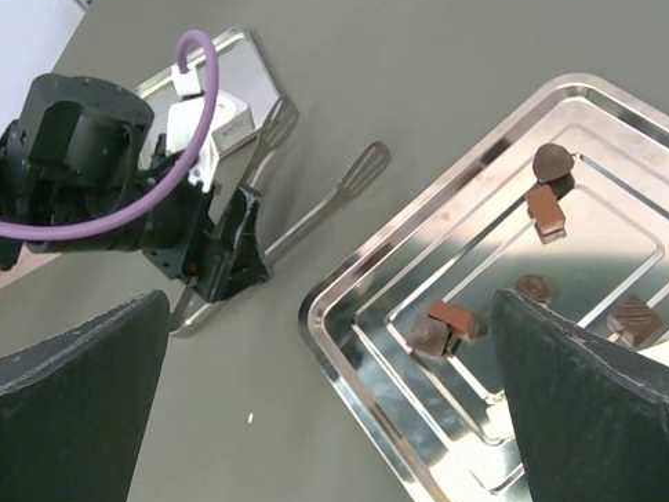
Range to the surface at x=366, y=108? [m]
0.563 meters.
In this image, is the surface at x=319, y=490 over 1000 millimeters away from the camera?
No.
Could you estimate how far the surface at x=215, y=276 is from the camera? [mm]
435 millimeters.
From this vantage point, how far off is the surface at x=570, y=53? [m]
0.497 meters.
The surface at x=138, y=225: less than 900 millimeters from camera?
Yes.
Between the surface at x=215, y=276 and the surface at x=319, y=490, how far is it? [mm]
185 millimeters.
